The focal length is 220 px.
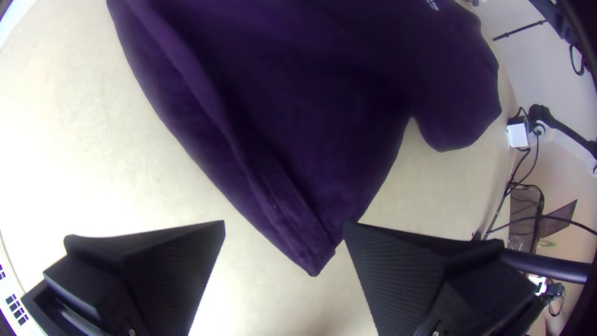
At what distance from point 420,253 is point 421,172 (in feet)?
0.574

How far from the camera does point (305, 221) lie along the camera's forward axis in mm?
144

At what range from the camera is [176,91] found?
13.1 cm

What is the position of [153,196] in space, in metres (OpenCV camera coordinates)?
(-0.090, 0.017, 0.129)

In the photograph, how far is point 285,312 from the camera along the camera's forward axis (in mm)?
152

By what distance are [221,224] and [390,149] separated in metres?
0.145

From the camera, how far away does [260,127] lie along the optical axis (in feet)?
0.481

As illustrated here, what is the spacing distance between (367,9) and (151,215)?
0.900 ft

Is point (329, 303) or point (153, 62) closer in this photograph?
point (153, 62)

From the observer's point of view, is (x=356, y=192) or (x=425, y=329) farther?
(x=356, y=192)

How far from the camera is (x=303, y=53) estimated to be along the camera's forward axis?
153 mm

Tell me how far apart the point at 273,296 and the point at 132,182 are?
137 millimetres

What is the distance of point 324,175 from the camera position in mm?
149

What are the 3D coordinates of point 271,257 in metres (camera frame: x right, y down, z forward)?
(-0.009, 0.063, 0.150)

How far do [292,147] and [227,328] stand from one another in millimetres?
158

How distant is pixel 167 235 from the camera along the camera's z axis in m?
0.065

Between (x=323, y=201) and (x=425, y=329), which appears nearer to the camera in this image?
(x=425, y=329)

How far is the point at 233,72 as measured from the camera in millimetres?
142

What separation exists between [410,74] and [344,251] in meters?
0.186

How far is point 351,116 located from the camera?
0.158 m

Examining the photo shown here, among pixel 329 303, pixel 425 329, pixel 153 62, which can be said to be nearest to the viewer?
pixel 425 329

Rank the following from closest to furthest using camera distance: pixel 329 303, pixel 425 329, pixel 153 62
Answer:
pixel 425 329
pixel 153 62
pixel 329 303

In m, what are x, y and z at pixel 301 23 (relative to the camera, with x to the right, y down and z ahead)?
(0.015, -0.127, 0.150)
